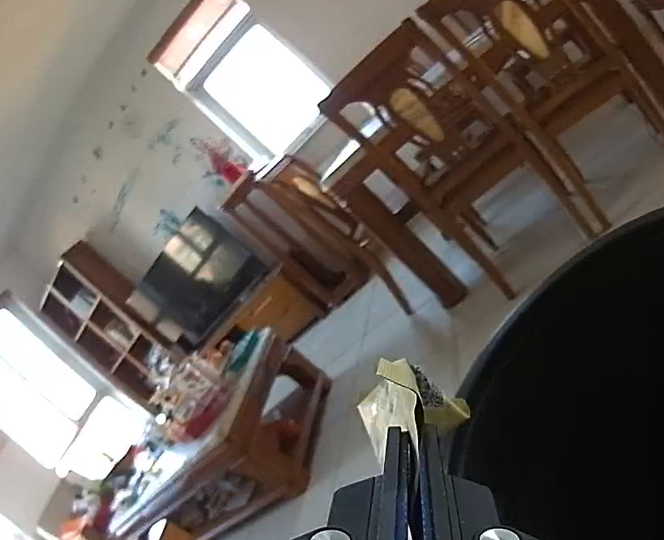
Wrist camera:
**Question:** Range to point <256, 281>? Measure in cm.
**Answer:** 369

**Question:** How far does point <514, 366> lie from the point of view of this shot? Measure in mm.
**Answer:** 296

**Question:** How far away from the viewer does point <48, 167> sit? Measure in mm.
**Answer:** 3903

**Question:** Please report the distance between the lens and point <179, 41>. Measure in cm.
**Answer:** 332

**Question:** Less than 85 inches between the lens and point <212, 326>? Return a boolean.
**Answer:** False

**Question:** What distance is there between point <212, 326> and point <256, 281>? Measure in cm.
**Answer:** 59

